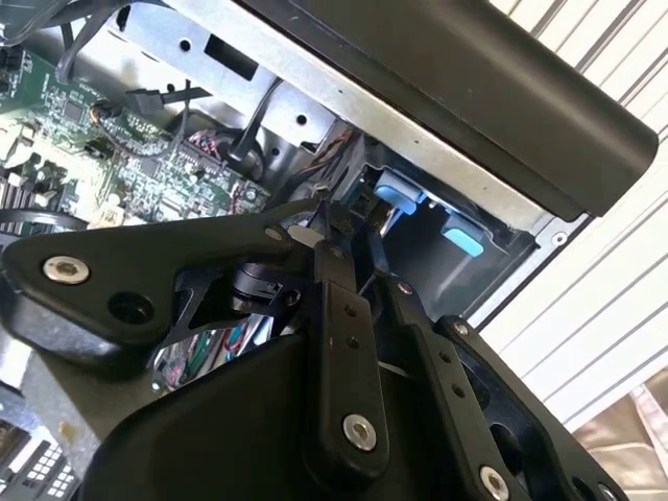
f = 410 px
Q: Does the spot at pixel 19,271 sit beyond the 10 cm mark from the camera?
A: no
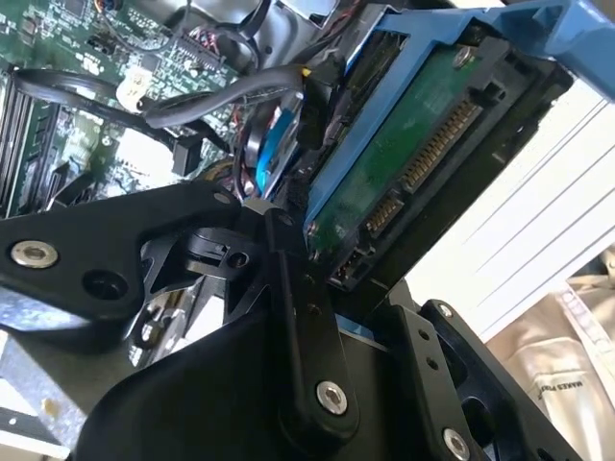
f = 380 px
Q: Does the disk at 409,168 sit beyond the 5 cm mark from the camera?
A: yes
